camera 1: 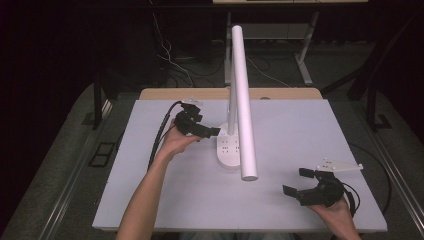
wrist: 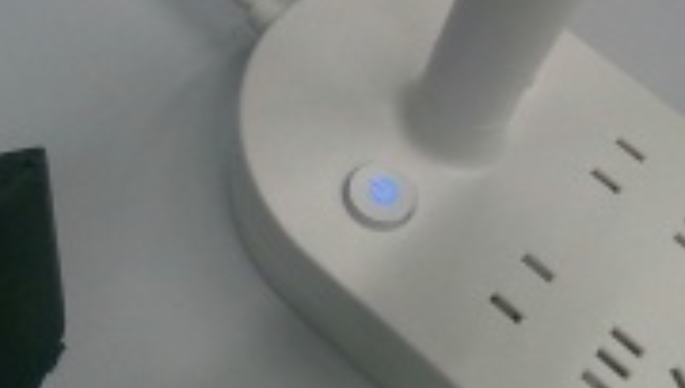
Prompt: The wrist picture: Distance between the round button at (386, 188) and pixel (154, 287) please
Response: 6.0 cm

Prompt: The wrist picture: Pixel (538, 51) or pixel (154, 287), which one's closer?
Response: pixel (538, 51)

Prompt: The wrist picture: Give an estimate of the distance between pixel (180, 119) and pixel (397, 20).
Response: 6.3 cm

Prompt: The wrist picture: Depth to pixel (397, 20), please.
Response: 20.9 cm

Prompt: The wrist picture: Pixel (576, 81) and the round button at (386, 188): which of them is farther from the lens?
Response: pixel (576, 81)

